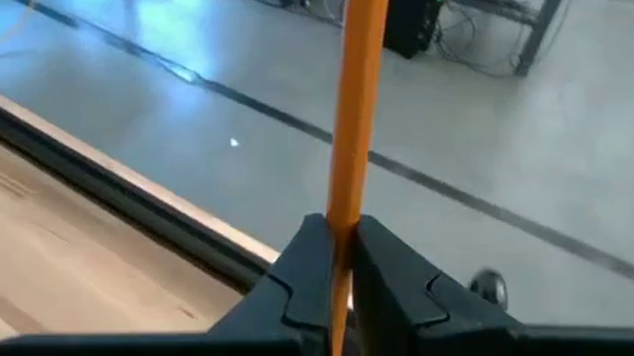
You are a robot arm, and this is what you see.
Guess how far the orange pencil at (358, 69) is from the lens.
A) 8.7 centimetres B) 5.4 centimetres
A) 8.7 centimetres

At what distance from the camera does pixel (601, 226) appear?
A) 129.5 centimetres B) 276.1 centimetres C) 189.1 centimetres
C) 189.1 centimetres

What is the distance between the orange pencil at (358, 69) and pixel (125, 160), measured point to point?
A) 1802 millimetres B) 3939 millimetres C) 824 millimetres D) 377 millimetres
A) 1802 millimetres

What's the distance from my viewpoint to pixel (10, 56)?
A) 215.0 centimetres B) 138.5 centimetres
A) 215.0 centimetres

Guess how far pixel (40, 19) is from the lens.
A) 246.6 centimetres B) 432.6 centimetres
A) 246.6 centimetres

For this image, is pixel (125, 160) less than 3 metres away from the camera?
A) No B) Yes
B) Yes

